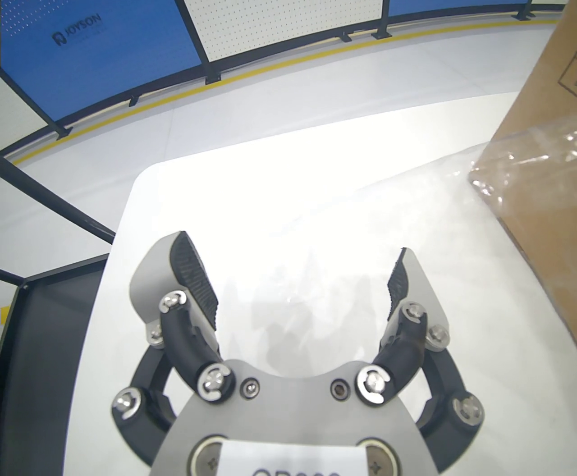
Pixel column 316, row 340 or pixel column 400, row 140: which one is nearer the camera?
pixel column 316, row 340
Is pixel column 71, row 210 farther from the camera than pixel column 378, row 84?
no
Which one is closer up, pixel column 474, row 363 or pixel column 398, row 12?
pixel column 474, row 363
